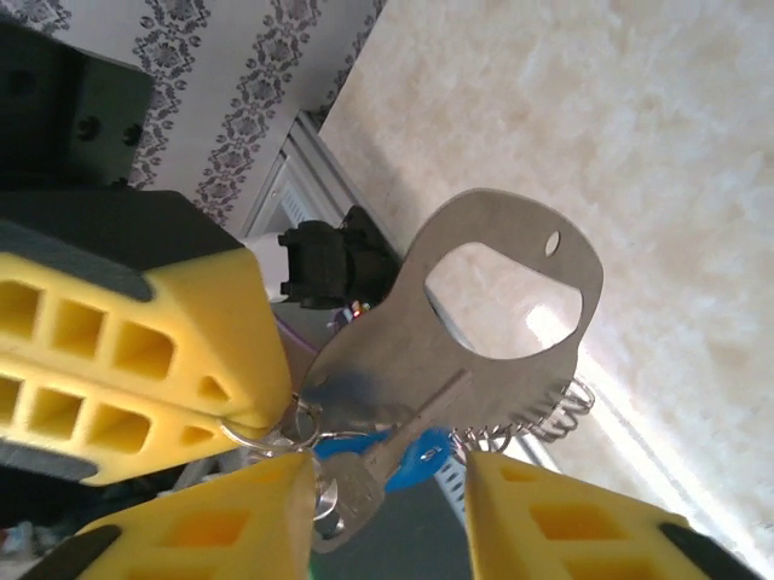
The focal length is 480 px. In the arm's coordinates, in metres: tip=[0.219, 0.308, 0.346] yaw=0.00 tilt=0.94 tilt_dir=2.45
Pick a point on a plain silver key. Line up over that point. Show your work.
Plain silver key: pixel (363, 485)
Going straight down, the gripper lands at: (740, 375)
Gap right in the image ≈ -0.021 m
Gap up in the image ≈ -0.010 m
Image right, in the arm's axes = (cos(yaw), sin(yaw)) = (cos(0.00), sin(0.00)) = (1.000, 0.000)
Image up, in the arm's axes = (-sin(yaw), cos(yaw)) = (0.000, 1.000)
Move = gap right · image right + gap up · image up = -0.021 · (1.000, 0.000) + (-0.010) · (0.000, 1.000) = (-0.021, -0.010) m
Target = tip + move = (0.219, 0.308) + (-0.021, -0.010) = (0.198, 0.298) m
Length of the move = √((-0.021)² + (-0.010)²) = 0.023 m
Lined up before the move (within 0.02 m)? 0.023 ≥ 0.02, so no
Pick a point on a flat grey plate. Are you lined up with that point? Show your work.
Flat grey plate: pixel (484, 326)
Going straight down, the gripper lands at: (740, 375)
Gap right in the image ≈ -0.209 m
Gap up in the image ≈ 0.037 m
Image right, in the arm's axes = (cos(yaw), sin(yaw)) = (cos(0.00), sin(0.00)) = (1.000, 0.000)
Image up, in the arm's axes = (-sin(yaw), cos(yaw)) = (0.000, 1.000)
Move = gap right · image right + gap up · image up = -0.209 · (1.000, 0.000) + 0.037 · (0.000, 1.000) = (-0.209, 0.037) m
Target = tip + move = (0.219, 0.308) + (-0.209, 0.037) = (0.010, 0.345) m
Length of the move = √((-0.209)² + 0.037²) = 0.212 m
Lined up (within 0.02 m)? 0.212 ≥ 0.02, so no
